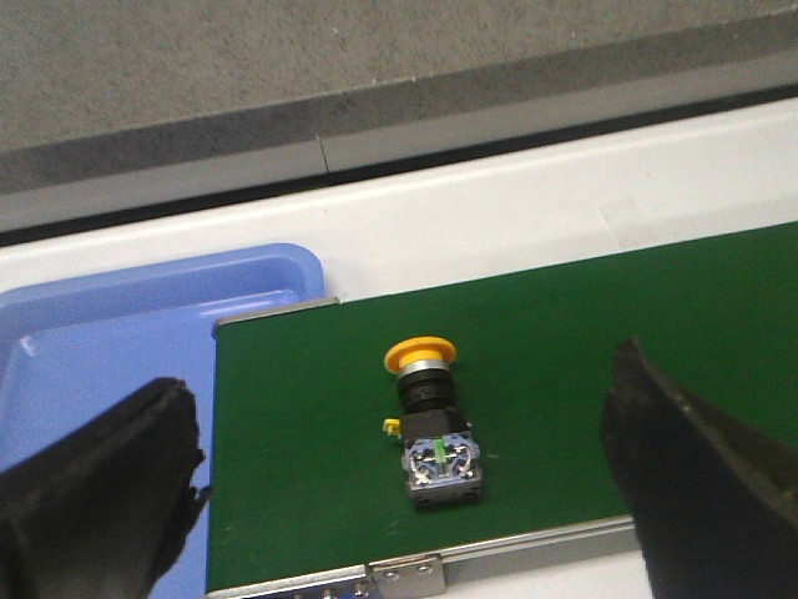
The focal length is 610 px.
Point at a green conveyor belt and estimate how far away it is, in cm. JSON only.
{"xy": [308, 496], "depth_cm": 30.7}
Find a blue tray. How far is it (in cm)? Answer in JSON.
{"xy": [84, 340], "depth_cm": 45.6}
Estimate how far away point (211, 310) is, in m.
0.460
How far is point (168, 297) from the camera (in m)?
0.458
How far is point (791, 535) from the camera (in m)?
0.063
